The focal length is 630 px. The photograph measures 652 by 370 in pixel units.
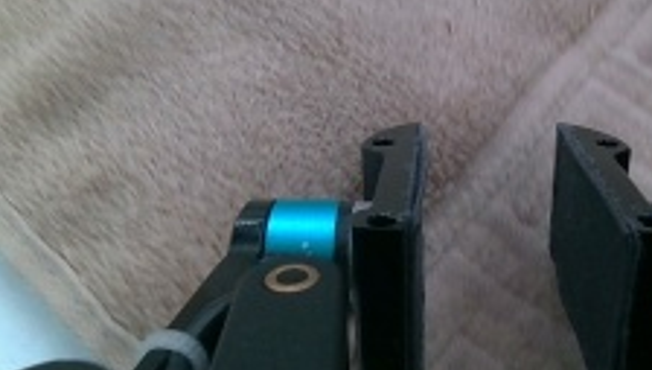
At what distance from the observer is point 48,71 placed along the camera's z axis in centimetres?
14.8

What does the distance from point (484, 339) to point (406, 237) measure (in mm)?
41

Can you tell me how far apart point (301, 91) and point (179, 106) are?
2.6 centimetres

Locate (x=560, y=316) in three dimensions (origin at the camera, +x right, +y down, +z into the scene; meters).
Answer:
(0.039, 0.022, 0.101)

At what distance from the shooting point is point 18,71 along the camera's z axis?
149mm

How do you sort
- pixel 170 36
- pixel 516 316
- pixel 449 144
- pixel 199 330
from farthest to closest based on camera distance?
pixel 170 36 > pixel 449 144 > pixel 516 316 > pixel 199 330

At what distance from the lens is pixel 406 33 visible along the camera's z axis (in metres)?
0.142

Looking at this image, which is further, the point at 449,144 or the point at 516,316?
the point at 449,144

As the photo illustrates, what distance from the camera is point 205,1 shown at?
15.3cm

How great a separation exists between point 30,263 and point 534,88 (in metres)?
0.104

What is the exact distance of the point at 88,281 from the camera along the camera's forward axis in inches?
4.79

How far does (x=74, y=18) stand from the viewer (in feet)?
0.507

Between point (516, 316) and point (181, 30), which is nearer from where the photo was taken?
point (516, 316)

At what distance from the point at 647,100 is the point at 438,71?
4.6 centimetres

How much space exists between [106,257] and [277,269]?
0.063 metres

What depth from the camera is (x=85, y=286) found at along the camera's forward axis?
12.1cm

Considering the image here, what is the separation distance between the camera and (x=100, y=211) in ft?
0.422

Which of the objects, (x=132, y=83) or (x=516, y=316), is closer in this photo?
(x=516, y=316)

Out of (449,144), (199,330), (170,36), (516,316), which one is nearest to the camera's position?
(199,330)

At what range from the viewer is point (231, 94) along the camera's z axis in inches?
5.48

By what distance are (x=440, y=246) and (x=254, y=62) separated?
6.1cm

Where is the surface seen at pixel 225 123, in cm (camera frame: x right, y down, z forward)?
(-2.0, -1.3, 13.6)

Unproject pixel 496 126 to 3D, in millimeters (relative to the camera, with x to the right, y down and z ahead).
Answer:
(35, -12, 127)
